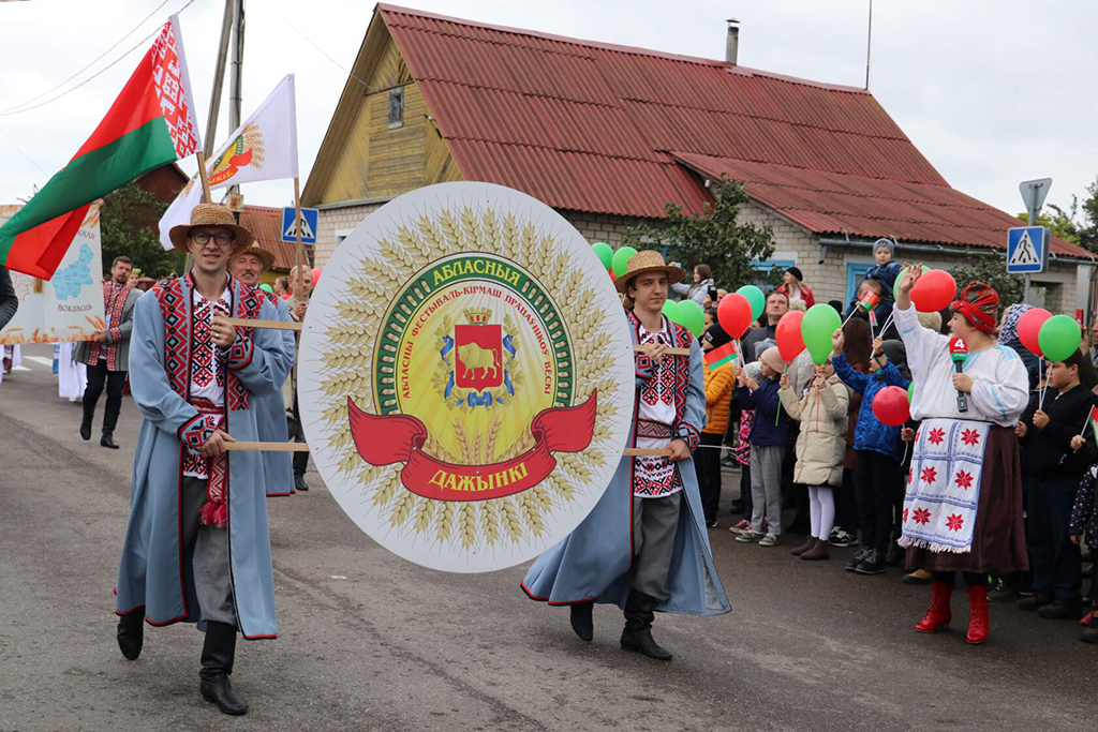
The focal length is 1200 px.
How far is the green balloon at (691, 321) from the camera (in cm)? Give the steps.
Endpoints: (689, 300), (696, 338)
Real size ≈ 27.0 cm
Size in pixels = √((696 − 689)² + (338 − 300)²) = 39 px
Distance from the camera = focal length × real size / size in pixels = 1200 × 27.0 / 39 = 830.8 cm
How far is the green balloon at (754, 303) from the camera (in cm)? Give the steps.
Endpoints: (742, 286), (760, 316)
Real size ≈ 29.3 cm
Size in pixels = √((760 − 742)² + (316 − 286)²) = 35 px
Distance from the camera = focal length × real size / size in pixels = 1200 × 29.3 / 35 = 1004.6 cm
